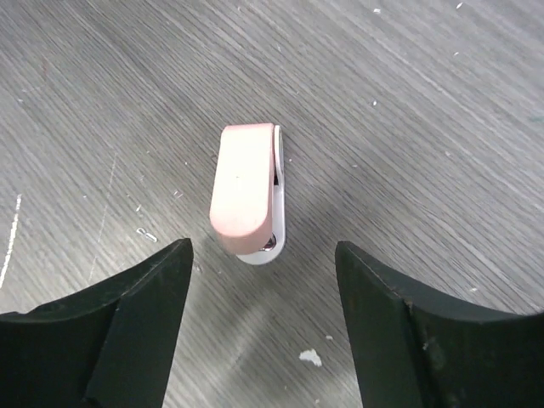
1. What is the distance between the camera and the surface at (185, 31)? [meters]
0.193 meters
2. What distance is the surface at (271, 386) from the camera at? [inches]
6.2 inches
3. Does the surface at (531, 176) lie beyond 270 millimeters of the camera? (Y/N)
N
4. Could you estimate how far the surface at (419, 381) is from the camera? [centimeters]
7.1 centimeters
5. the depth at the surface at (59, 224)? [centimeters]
18.3 centimeters
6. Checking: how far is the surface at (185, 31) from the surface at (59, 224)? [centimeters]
13.2 centimeters
